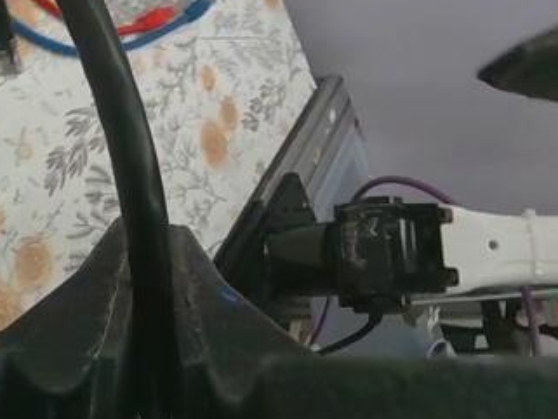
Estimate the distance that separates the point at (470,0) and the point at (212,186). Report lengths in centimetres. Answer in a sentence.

The direct distance between the point at (470,0) and the point at (212,186) works out to 35.0 centimeters.

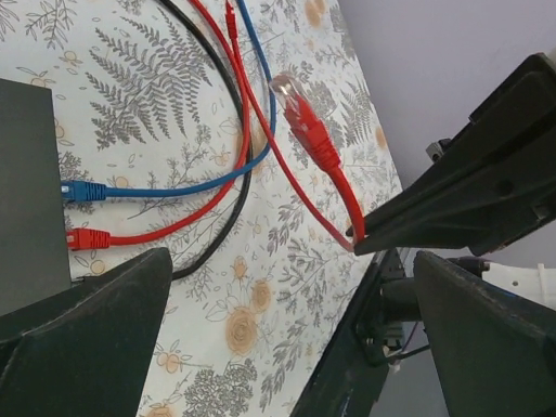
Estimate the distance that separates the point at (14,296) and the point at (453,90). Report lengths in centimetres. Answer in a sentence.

The direct distance between the point at (14,296) and the point at (453,90) works out to 68.3 centimeters.

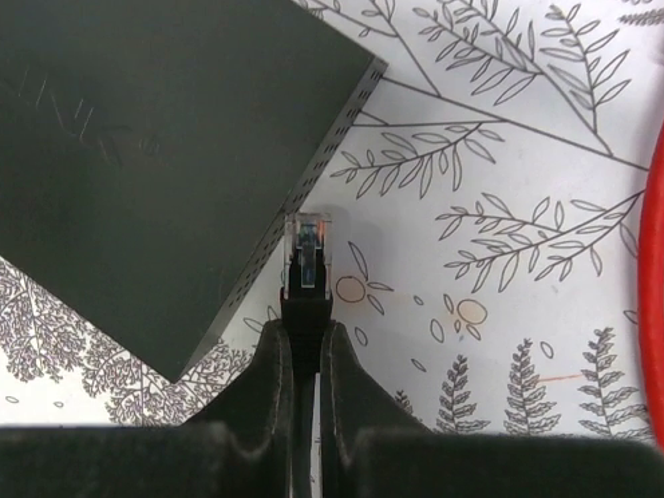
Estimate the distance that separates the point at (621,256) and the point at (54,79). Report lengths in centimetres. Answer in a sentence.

The direct distance between the point at (621,256) and the point at (54,79) works out to 14.6 centimeters.

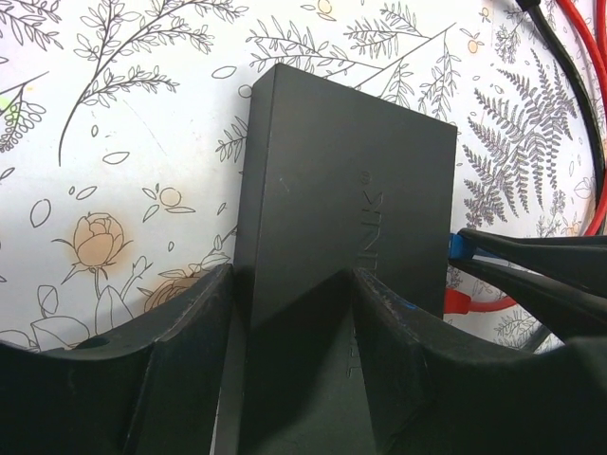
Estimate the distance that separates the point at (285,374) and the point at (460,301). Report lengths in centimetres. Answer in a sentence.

The direct distance between the point at (285,374) and the point at (460,301) works out to 12.2 centimeters.

